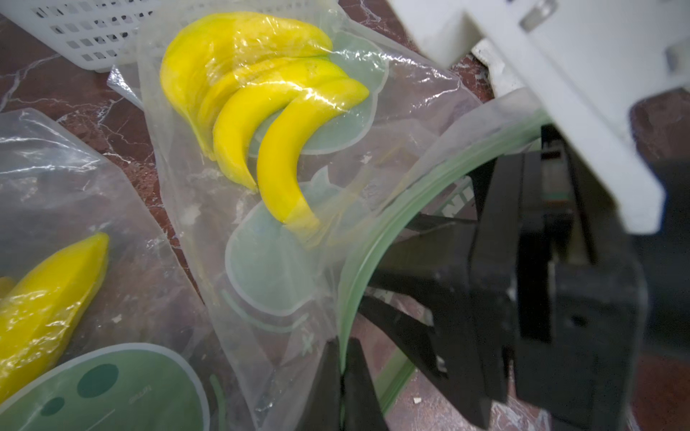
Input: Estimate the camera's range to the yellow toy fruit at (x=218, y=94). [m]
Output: around 0.198 m
